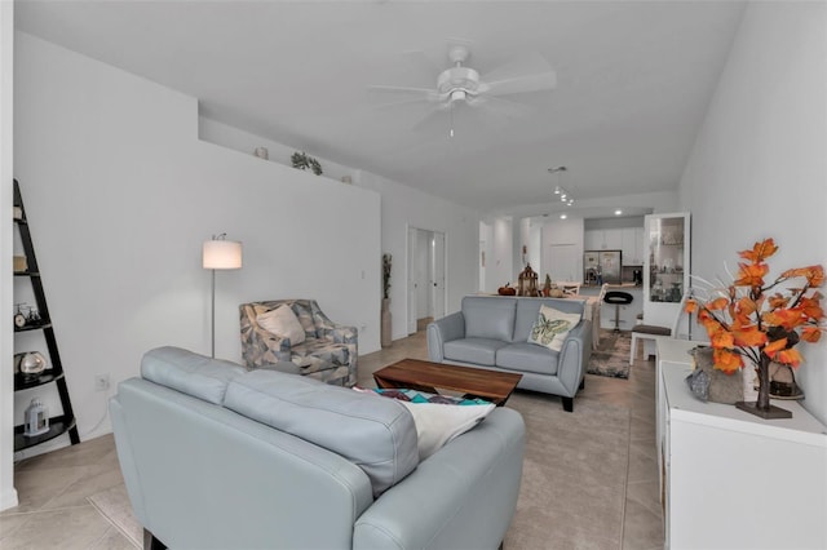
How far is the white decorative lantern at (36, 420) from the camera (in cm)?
240.4
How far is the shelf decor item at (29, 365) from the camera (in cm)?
241.8
